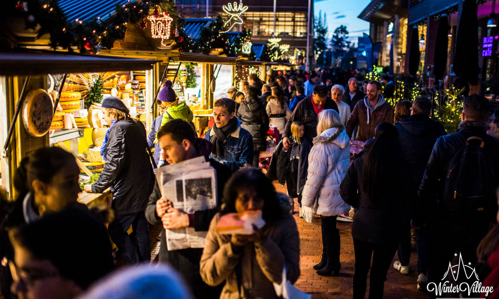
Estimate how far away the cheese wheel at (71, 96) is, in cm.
731.6
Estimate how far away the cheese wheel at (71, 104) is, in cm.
721.1
